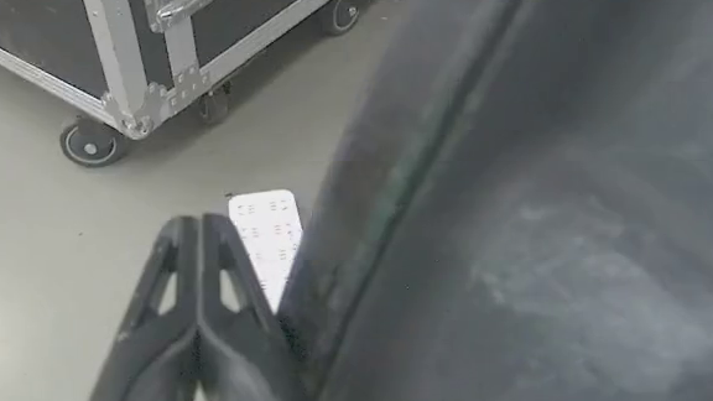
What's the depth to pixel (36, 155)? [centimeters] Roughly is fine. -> 96 centimeters
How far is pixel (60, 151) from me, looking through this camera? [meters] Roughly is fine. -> 0.97 meters
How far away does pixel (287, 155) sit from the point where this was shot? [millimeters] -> 977 millimeters
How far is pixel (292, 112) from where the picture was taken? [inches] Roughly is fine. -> 42 inches
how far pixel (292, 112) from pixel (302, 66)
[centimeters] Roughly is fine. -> 15 centimeters
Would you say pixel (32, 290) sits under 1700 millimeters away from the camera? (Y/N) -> Y
